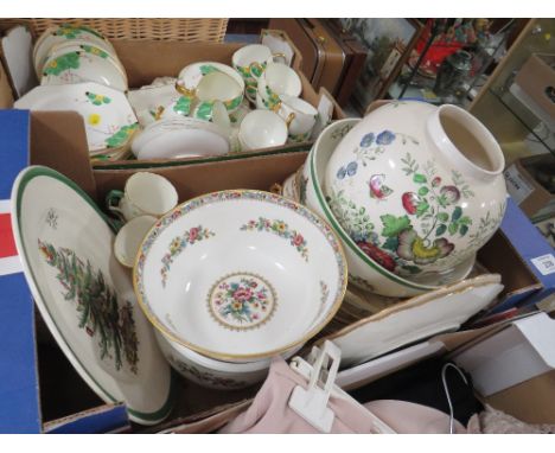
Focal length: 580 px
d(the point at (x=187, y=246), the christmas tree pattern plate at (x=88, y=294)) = 0.148 m
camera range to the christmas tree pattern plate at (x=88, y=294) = 0.577 m
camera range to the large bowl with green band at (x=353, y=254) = 0.625 m
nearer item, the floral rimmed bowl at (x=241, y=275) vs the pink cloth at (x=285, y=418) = The pink cloth
